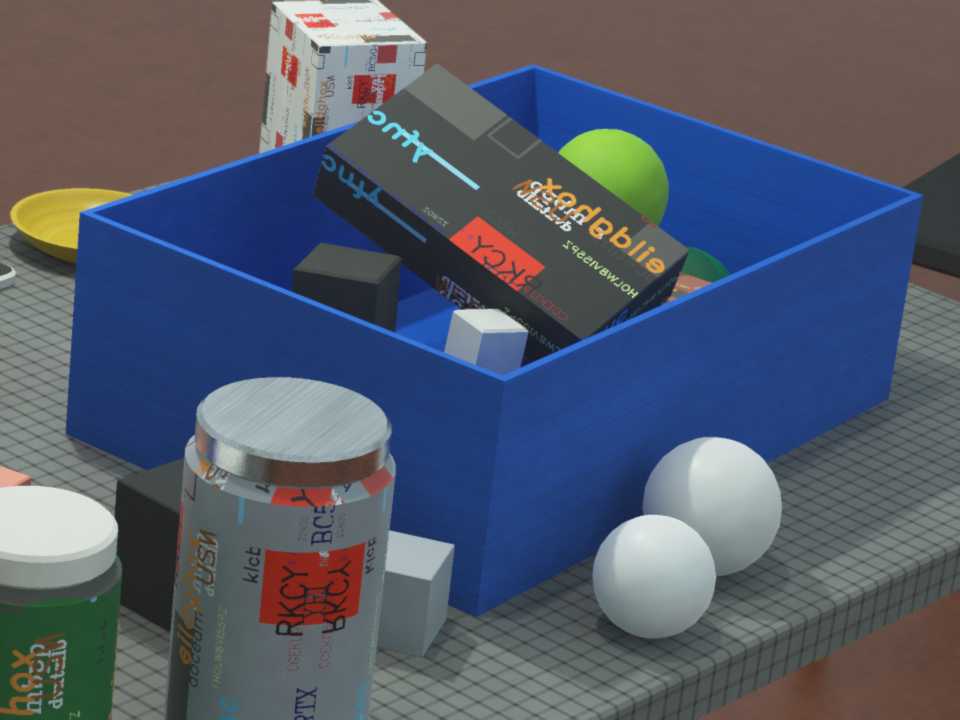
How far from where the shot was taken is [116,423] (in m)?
1.659

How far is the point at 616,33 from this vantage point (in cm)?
507.3

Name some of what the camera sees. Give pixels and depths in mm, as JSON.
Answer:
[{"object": "box", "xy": [496, 215], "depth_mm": 1664}, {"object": "cube", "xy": [487, 339], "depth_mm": 1619}]

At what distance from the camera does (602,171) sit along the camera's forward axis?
1.753 m

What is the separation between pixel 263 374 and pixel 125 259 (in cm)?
9.6

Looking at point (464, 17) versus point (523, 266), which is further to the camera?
point (464, 17)

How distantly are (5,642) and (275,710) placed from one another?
0.124 m

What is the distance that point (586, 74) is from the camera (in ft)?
15.993

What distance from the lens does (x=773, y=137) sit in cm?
470.5

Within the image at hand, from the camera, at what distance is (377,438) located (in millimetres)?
1360

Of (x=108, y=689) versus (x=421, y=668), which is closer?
(x=108, y=689)

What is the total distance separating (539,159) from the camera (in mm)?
1696

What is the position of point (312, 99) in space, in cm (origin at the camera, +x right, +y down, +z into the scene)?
(-9.7, -15.1, 193.4)

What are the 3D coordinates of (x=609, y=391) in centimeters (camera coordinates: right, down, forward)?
(6.1, 1.5, 158.2)

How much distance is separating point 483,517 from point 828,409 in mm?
314

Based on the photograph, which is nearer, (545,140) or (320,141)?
(320,141)

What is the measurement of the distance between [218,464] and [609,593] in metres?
0.249

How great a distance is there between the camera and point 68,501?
1.354 meters
